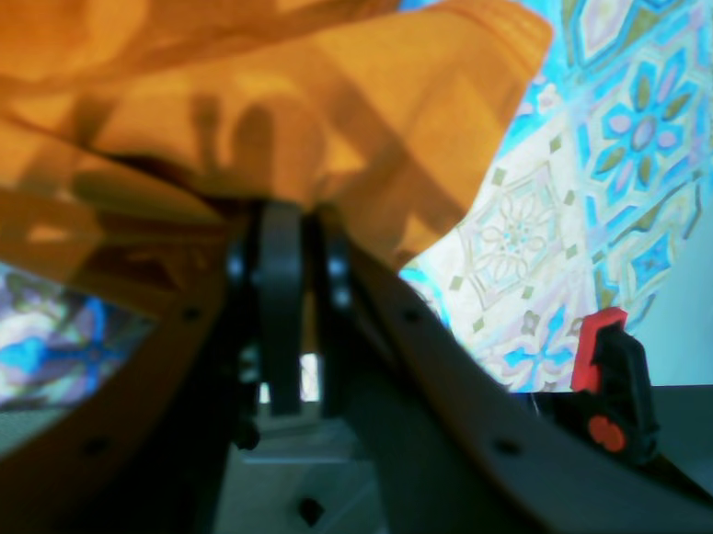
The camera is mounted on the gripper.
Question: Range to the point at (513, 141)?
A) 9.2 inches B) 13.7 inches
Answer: A)

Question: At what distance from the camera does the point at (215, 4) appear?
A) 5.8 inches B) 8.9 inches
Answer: A)

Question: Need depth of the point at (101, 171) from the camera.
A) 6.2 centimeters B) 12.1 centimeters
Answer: B)

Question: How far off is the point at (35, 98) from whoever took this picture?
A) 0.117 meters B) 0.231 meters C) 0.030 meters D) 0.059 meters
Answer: A)

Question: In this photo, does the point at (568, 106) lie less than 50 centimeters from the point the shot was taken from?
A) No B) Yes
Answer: B)

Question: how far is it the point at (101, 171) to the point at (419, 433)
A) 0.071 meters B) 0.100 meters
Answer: B)

